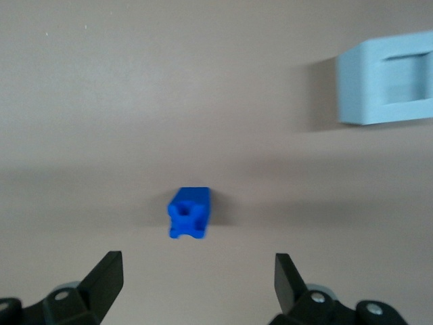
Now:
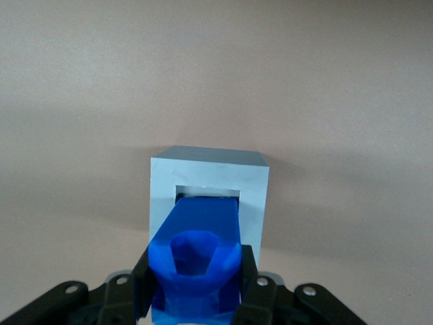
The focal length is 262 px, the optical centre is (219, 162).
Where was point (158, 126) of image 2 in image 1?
[324, 43]
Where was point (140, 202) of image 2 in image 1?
[314, 106]
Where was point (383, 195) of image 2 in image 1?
out of view
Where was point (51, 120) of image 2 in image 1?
[240, 55]
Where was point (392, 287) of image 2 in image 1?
out of view
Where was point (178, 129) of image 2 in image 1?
[339, 42]
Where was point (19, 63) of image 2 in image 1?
[214, 16]
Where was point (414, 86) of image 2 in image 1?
out of view
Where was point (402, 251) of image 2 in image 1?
out of view
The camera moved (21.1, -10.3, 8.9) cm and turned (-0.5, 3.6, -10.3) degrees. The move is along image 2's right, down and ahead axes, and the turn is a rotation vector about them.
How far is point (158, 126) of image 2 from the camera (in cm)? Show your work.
Match in image 1: (324, 43)
Lens distortion: small
With the camera's turn undone = (324, 43) rotated by (0.5, -3.6, 10.3) degrees = (325, 62)
Shift in x = 325 - 158 = 167 px
Pixels from centre = 325 - 219 = 106 px
Depth = (focal length * move right - pixels from centre * move ahead) / shift = (262 * 21.1 - 106 * 8.9) / 167 = (5528.2 - 943.4) / 167 = 4584.8 / 167 = 27.5 cm
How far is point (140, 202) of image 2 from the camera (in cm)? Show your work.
Match in image 1: (314, 106)
Lens distortion: small
With the camera's turn undone = (314, 106) rotated by (0.5, -3.6, 10.3) degrees = (304, 121)
Shift in x = 304 - 140 = 164 px
Pixels from centre = 304 - 219 = 85 px
Depth = (focal length * move right - pixels from centre * move ahead) / shift = (262 * 21.1 - 85 * 8.9) / 164 = (5528.2 - 756.5) / 164 = 4771.7 / 164 = 29.1 cm
